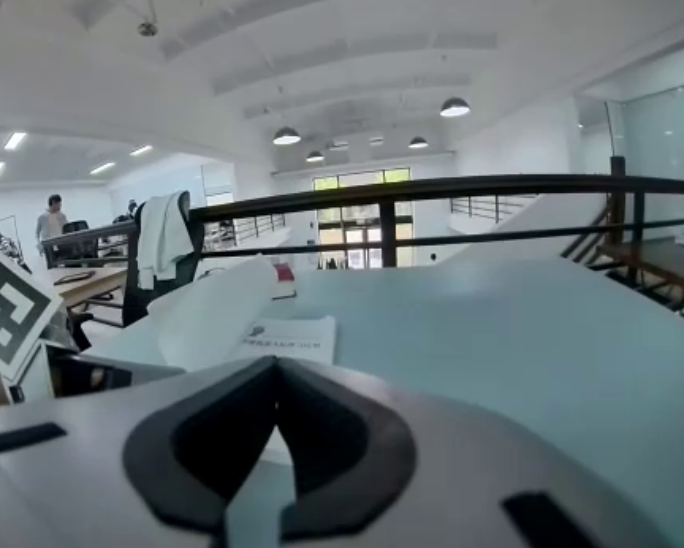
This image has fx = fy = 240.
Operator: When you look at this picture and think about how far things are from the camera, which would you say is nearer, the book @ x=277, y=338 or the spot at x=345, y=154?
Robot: The book @ x=277, y=338.
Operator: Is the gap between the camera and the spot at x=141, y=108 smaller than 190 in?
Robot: Yes.
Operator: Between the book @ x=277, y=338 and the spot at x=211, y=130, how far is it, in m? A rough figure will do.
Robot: 4.83 m.
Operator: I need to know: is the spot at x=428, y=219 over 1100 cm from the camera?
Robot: No.
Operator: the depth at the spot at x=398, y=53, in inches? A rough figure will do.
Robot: 127 in.
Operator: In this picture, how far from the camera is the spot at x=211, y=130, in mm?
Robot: 3563 mm.
